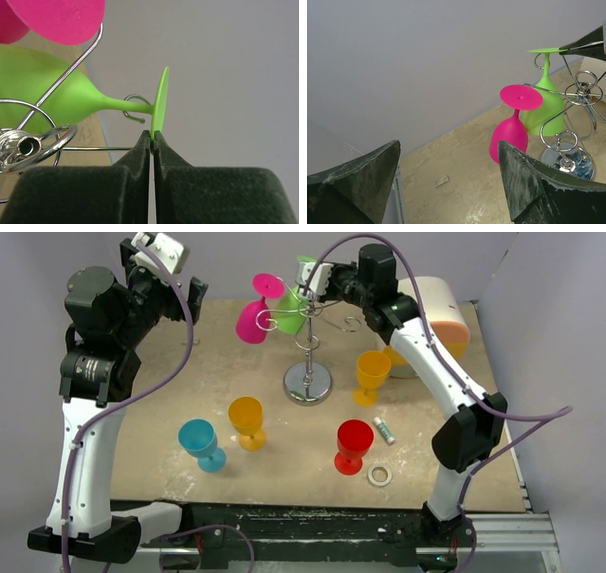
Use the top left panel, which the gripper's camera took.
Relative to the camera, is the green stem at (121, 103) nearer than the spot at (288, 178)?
Yes.

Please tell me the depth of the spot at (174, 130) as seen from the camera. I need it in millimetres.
464 millimetres.

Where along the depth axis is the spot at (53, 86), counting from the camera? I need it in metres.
0.136 metres.

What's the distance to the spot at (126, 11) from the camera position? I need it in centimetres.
46.2 centimetres.

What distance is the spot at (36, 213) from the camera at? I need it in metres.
0.030 metres.

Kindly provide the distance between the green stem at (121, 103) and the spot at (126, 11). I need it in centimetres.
39.7 centimetres.

